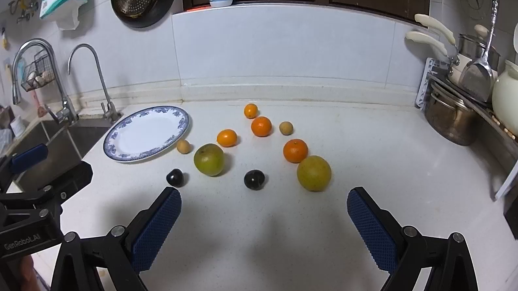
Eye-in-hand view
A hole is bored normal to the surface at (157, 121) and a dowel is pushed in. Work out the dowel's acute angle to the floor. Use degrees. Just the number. 86
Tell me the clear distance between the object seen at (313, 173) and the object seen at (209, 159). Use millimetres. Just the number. 110
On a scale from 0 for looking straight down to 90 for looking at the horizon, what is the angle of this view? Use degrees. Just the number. 52
